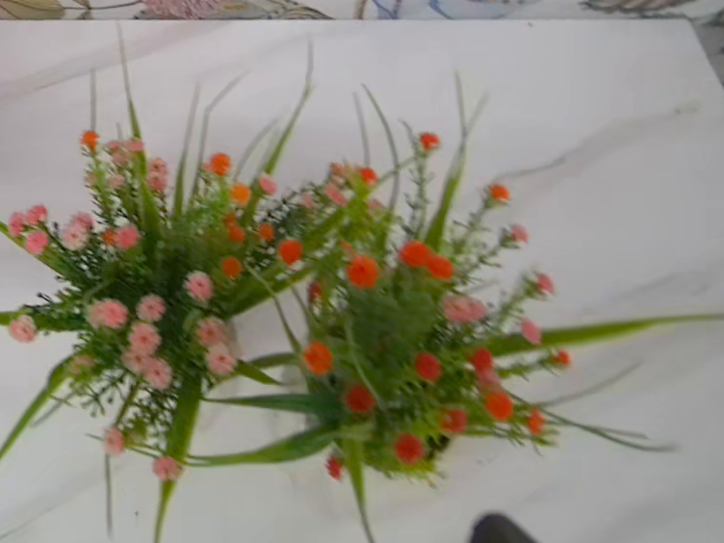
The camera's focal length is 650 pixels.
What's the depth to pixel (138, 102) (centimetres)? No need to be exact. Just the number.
49
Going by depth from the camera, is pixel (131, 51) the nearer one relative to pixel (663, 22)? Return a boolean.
true
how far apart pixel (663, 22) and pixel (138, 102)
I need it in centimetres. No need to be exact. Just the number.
43
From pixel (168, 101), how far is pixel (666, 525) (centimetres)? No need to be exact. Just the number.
39
